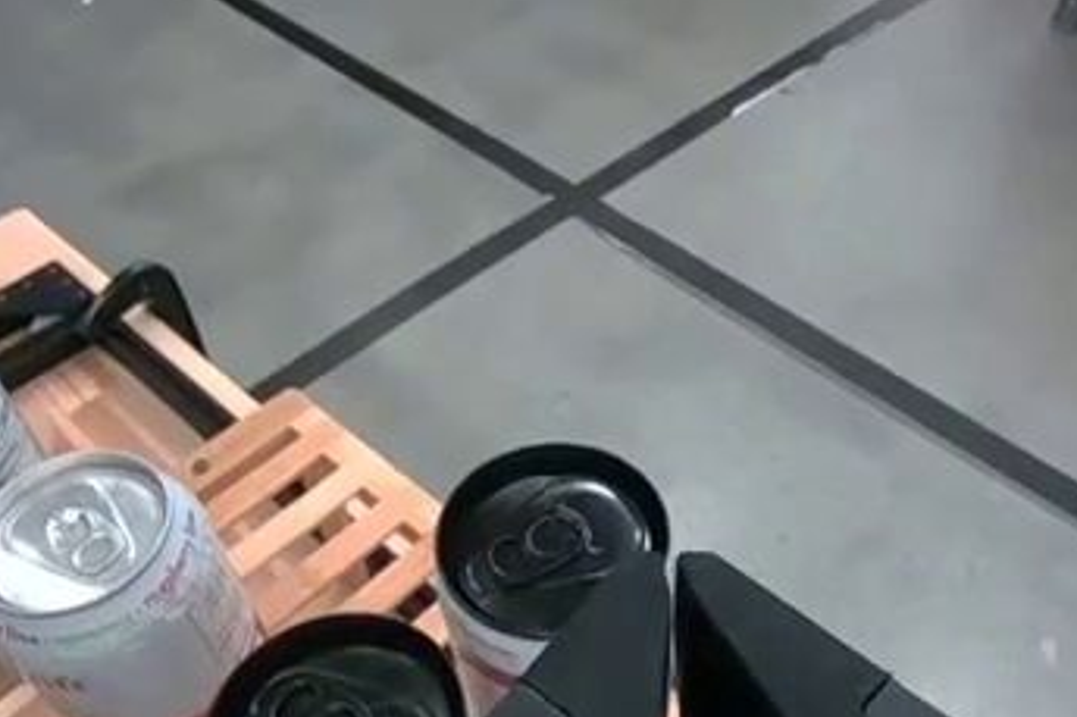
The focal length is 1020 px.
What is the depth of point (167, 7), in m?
2.722
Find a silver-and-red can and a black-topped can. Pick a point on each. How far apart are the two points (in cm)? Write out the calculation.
Silver-and-red can: at (111, 596), depth ≈ 26.2 cm
Black-topped can: at (555, 511), depth ≈ 24.0 cm
Gap across the image ≈ 11.8 cm
Depth gap = 26.2 - 24.0 = 2.2 cm
Straight-line distance = √(gap across the image² + depth gap²) = √(11.8² + 2.2²) = 12.0 cm
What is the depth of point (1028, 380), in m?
1.838
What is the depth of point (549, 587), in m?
0.227
